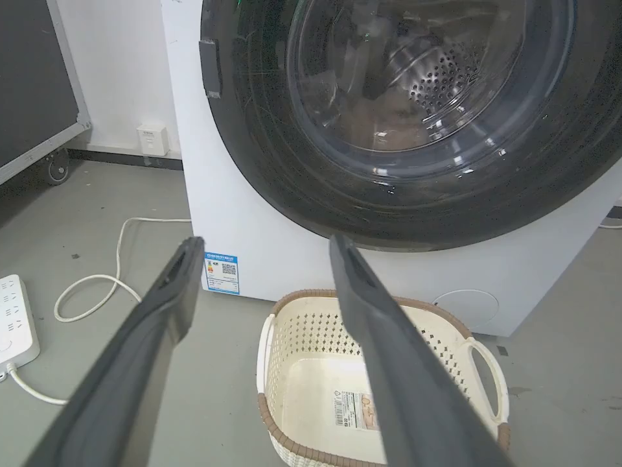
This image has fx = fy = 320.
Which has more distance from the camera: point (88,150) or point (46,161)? point (88,150)
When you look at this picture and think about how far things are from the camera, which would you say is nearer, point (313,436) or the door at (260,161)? door at (260,161)
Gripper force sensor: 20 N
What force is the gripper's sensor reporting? The gripper's force sensor reports 20 N.
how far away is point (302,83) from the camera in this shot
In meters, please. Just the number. 0.418
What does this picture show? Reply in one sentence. A gripper's two dark fingers reach toward a cream plastic basket on a grey floor in front of a white front-loading washing machine, with a white power strip off to the left.
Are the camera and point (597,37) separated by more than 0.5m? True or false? False.
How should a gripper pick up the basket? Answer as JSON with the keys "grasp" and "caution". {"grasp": "Grip it by a side handle or the rim and lift slowly.", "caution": "Keep it level and don't squeeze hard, since the thin plastic sides may flex."}
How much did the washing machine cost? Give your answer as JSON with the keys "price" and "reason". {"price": null, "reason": "I can't tell what it cost from the photo."}
